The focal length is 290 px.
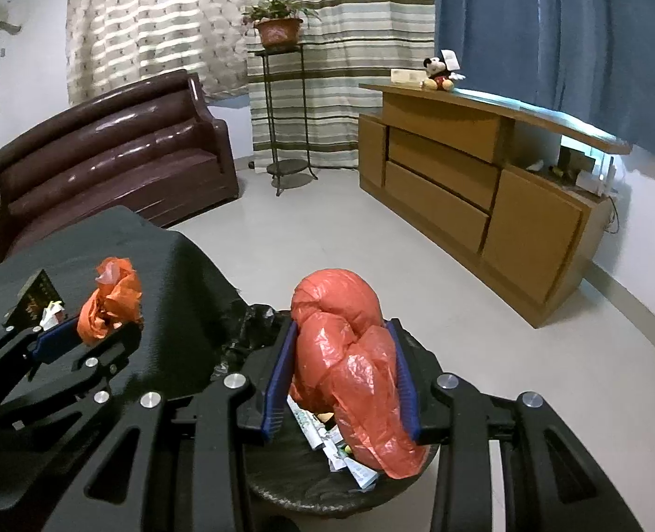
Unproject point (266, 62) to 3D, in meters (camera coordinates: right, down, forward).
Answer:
(-0.395, -1.245, 1.423)

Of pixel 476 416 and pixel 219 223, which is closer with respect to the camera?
pixel 476 416

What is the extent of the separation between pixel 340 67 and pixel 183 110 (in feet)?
3.728

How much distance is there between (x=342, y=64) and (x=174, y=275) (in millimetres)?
1821

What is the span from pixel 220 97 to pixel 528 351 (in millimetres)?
2369

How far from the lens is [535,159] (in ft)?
2.486

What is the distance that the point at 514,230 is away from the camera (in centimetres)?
77.0

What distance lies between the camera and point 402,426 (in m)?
0.076

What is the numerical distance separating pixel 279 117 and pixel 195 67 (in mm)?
809

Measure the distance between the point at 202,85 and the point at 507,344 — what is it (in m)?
2.387

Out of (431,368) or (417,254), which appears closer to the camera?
(431,368)

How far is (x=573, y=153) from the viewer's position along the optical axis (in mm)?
657

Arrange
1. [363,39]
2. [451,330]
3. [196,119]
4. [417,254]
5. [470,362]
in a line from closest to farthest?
[470,362], [451,330], [417,254], [363,39], [196,119]

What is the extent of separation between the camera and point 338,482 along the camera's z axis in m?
0.227

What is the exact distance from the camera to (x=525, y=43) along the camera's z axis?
0.746m

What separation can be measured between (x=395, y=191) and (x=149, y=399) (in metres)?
1.422

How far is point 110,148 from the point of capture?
4.786ft

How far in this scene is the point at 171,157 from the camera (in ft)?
5.239

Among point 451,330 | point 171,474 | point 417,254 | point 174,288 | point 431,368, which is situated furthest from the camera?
point 417,254

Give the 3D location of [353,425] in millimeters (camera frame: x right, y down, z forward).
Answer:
(8, 52, 83)

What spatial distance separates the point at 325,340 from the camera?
9.9 cm

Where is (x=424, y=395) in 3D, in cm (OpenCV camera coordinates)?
(2.7, 3.7, 7.2)

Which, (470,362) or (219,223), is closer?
(470,362)
